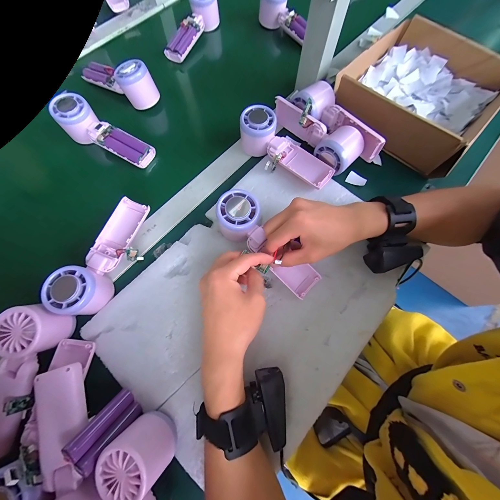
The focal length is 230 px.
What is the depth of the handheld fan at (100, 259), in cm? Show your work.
Edge pixels: (149, 206), (49, 312)
Physical span ≈ 19.1 cm
Apparent span = √((149 − 49)² + (312 − 206)²) = 146 px
Distance = focal length × physical span ÷ apparent span = 230 × 19.1 ÷ 146 = 30.1 cm
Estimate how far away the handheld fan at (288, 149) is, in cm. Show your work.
Edge pixels: (242, 111), (320, 188)
Physical span ≈ 17.0 cm
Apparent span = √((320 − 242)² + (188 − 111)²) = 110 px
Distance = focal length × physical span ÷ apparent span = 230 × 17.0 ÷ 110 = 35.5 cm
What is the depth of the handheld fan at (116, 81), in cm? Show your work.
Edge pixels: (91, 62), (159, 100)
Physical span ≈ 14.1 cm
Apparent span = √((159 − 91)² + (100 − 62)²) = 78 px
Distance = focal length × physical span ÷ apparent span = 230 × 14.1 ÷ 78 = 41.6 cm
